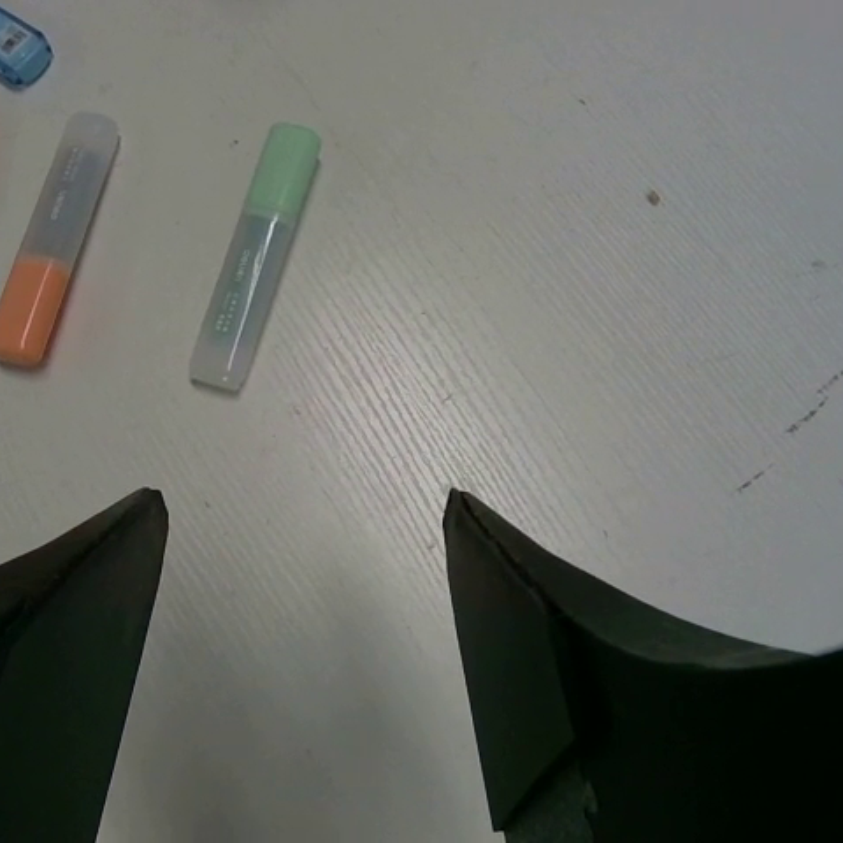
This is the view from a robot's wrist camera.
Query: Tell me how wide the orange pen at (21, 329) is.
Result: 23 mm.
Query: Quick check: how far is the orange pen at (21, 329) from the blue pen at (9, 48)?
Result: 141 mm.
